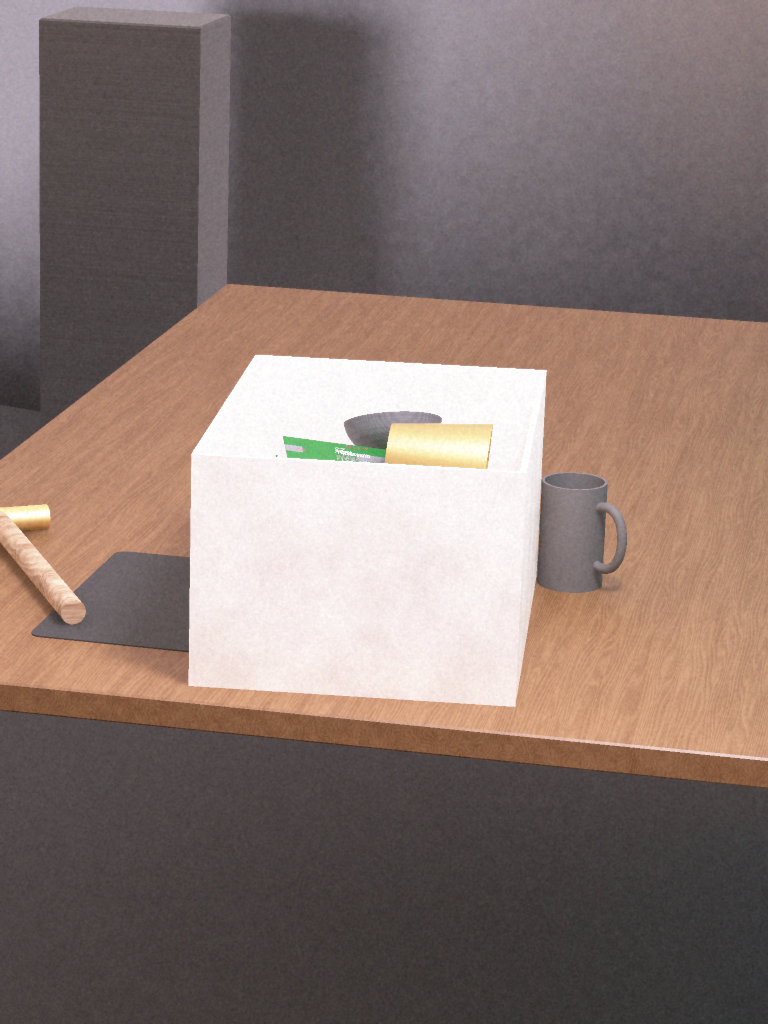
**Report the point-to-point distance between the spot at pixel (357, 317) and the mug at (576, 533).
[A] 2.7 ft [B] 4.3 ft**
B

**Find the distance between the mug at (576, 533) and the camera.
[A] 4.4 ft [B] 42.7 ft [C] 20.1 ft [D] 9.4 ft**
D

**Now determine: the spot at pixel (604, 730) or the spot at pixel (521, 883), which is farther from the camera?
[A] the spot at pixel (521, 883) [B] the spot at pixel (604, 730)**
A

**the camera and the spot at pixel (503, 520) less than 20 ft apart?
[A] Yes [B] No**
A

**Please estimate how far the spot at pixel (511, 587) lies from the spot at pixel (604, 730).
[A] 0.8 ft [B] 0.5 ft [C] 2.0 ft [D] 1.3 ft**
B

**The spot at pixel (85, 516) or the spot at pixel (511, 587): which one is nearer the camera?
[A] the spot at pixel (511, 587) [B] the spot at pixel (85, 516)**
A

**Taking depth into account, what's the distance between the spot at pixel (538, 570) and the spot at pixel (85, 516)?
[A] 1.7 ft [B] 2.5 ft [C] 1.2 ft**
A

